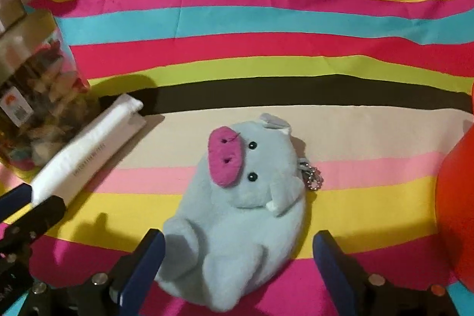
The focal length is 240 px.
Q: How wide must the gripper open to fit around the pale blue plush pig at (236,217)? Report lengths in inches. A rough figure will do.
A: roughly 3 inches
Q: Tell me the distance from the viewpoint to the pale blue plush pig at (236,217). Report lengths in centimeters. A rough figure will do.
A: 13 centimeters from the camera.
